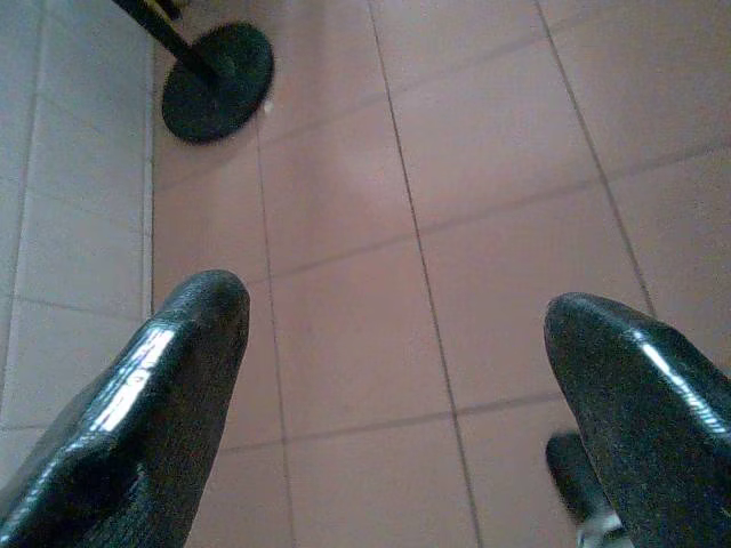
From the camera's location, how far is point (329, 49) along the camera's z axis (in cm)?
95.2

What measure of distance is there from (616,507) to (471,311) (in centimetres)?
65.6

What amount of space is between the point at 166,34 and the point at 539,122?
71.3 centimetres

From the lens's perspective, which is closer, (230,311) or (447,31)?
(230,311)

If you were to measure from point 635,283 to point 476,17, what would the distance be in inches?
21.97

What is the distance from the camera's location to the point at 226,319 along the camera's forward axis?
8.6 centimetres

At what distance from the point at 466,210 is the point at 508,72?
0.261 meters

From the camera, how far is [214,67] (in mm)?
1011

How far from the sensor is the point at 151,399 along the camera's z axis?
6.0 centimetres

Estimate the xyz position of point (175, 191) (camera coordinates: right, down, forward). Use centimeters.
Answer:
(-43.5, -18.4, 102.0)

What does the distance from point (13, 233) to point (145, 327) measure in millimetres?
824

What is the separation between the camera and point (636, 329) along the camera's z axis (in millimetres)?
73

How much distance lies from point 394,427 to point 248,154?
0.618 metres

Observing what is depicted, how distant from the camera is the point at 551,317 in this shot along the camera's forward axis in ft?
0.333

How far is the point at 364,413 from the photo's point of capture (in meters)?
0.744

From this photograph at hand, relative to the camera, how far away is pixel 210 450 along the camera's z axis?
0.080 m

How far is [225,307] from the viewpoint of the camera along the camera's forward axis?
86 mm

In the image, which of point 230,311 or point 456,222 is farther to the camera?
point 456,222

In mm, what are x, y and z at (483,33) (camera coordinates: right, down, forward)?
(204, -438, 835)

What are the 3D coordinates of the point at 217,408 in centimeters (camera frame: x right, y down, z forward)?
(-2.8, 2.4, 8.3)
